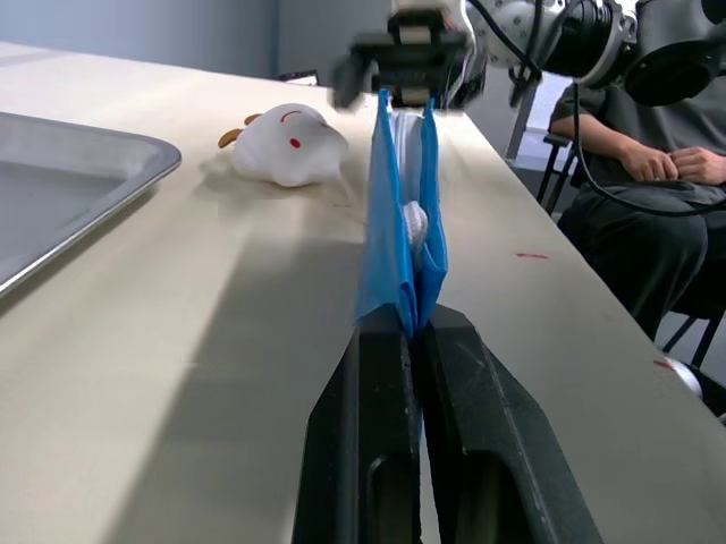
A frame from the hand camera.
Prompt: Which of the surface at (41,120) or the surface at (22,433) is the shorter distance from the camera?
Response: The surface at (22,433)

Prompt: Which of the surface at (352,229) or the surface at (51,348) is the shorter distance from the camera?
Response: The surface at (51,348)

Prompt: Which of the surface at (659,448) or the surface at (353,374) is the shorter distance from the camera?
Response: The surface at (353,374)

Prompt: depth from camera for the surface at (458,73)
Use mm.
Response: 282 mm

